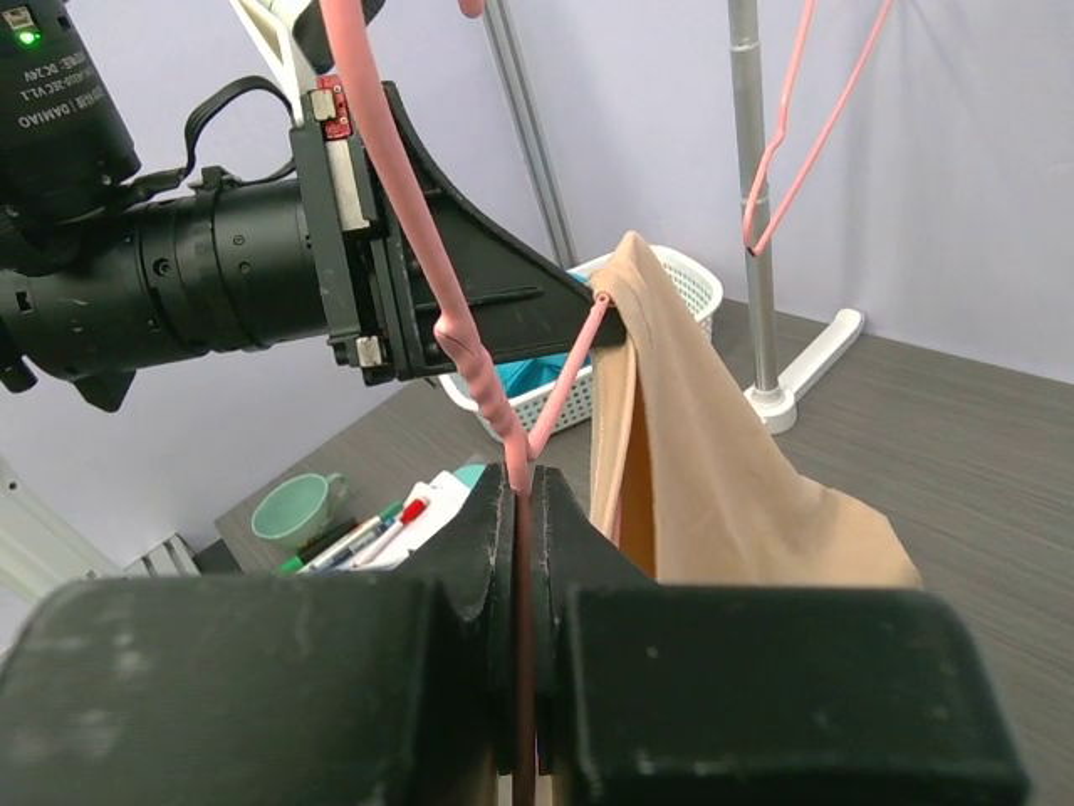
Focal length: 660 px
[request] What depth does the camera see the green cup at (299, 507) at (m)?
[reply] ~0.764 metres
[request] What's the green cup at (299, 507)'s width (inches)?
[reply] ~4.0 inches
